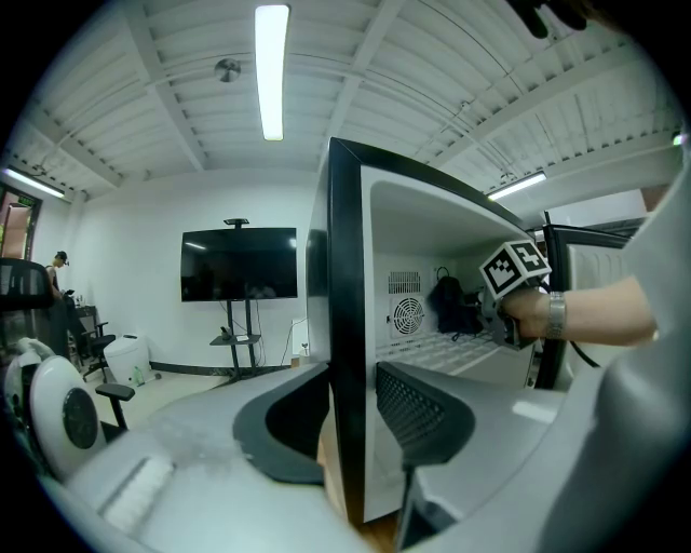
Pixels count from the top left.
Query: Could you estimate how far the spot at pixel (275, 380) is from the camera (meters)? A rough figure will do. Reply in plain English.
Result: Looking through the camera, the spot at pixel (275, 380) is about 0.07 meters away.
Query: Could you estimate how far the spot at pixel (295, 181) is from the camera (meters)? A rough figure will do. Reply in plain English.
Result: Looking through the camera, the spot at pixel (295, 181) is about 2.03 meters away.
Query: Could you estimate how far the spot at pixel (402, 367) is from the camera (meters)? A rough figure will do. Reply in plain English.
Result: Looking through the camera, the spot at pixel (402, 367) is about 0.09 meters away.
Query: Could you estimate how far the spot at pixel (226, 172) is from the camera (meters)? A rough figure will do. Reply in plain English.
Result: Looking through the camera, the spot at pixel (226, 172) is about 1.73 meters away.
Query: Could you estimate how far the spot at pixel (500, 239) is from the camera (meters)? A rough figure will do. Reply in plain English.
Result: Looking through the camera, the spot at pixel (500, 239) is about 0.22 meters away.
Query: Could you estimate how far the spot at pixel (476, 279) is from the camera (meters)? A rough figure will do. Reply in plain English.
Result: Looking through the camera, the spot at pixel (476, 279) is about 0.35 meters away.
